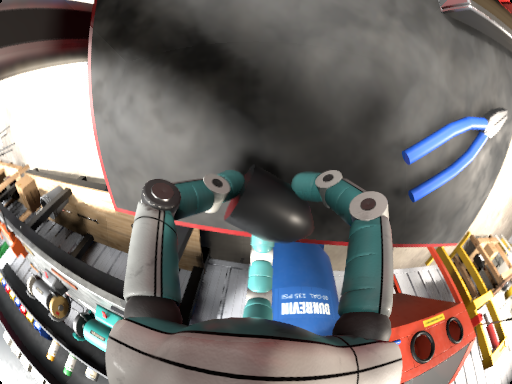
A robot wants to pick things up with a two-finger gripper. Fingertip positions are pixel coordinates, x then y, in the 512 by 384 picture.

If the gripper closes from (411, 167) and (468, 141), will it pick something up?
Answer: No

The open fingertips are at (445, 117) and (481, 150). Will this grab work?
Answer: No

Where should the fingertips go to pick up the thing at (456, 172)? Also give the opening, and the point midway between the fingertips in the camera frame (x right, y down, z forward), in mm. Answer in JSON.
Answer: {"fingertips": [[458, 102], [461, 172]], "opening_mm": 76, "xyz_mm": [189, -47, 97]}

